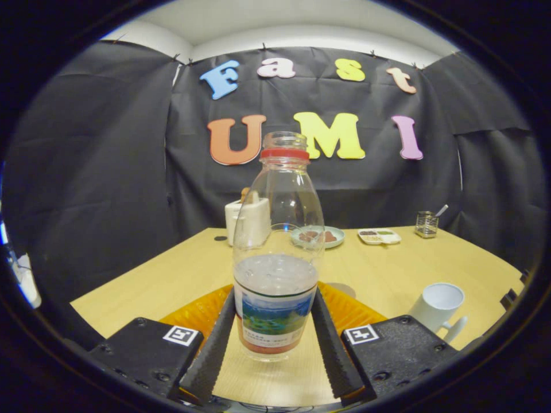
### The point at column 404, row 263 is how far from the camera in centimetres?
Approx. 39.7 cm.

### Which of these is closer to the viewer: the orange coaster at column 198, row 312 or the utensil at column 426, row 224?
The orange coaster.

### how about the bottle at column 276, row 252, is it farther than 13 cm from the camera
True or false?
False.

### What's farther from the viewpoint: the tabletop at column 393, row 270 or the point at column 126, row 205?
The point at column 126, row 205.

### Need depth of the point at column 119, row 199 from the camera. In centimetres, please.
Approx. 63.8 cm.

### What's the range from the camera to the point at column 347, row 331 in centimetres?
Approx. 6.6 cm.

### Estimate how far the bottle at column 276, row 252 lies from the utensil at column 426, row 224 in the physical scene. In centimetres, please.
Approx. 75.1 cm.

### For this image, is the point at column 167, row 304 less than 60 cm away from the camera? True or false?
True.

